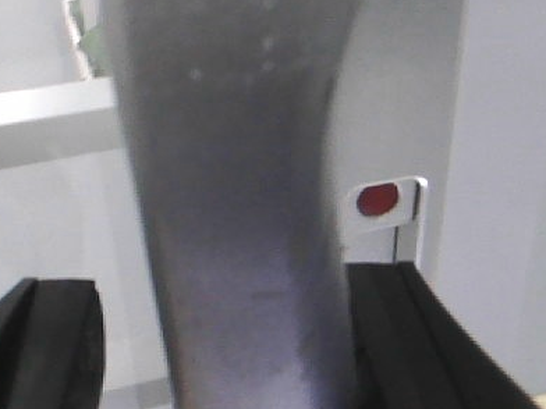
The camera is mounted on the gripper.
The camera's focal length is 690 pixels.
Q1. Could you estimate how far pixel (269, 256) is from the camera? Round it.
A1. 0.09 m.

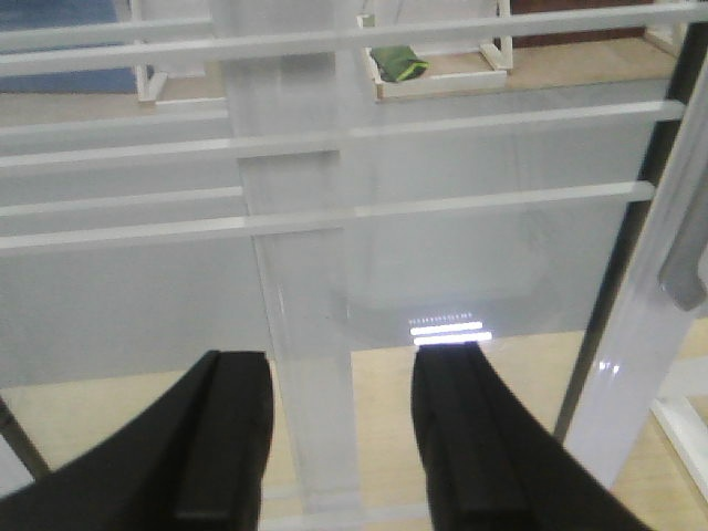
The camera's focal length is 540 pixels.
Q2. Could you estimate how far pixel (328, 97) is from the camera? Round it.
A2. 0.37 m.

